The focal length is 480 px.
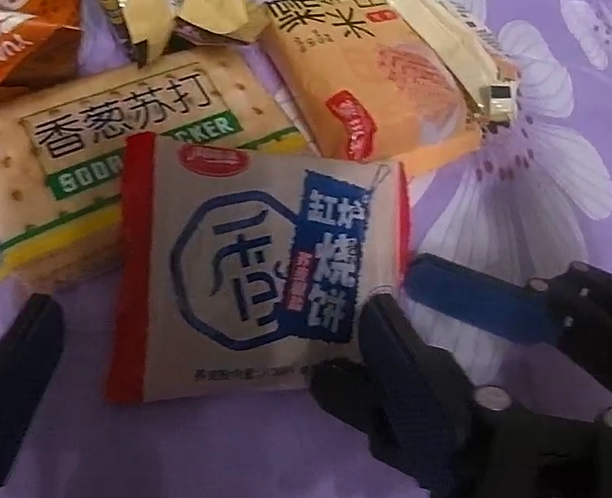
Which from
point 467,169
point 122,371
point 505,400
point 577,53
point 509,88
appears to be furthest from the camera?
point 577,53

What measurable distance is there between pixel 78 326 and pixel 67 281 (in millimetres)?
13

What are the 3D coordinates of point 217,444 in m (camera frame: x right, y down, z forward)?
(-0.022, 0.055, 0.125)

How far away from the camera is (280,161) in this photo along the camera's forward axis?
0.131 m

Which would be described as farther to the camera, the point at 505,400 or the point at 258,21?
the point at 258,21

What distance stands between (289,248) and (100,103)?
0.070 meters

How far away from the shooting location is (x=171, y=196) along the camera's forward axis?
0.379ft

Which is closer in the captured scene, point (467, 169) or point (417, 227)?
point (417, 227)

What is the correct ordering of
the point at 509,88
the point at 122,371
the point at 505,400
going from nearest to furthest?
the point at 505,400, the point at 122,371, the point at 509,88

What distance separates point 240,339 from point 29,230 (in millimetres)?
61

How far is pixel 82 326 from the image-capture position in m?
0.120

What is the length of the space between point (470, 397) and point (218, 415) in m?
0.073

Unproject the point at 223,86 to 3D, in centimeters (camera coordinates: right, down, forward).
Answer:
(-2.6, -5.3, 15.0)

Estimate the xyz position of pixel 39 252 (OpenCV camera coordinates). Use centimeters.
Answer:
(-6.6, 0.2, 10.8)

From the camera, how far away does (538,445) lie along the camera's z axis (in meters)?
0.071

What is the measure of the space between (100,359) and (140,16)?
0.097 metres

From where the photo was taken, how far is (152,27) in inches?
4.91

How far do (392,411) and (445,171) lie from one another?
12.1 centimetres

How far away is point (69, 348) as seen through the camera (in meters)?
0.117

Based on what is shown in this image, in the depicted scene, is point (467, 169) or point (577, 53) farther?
point (577, 53)

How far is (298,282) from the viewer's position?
13.3 cm

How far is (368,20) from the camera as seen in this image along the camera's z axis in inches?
6.91

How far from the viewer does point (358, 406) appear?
0.387 feet
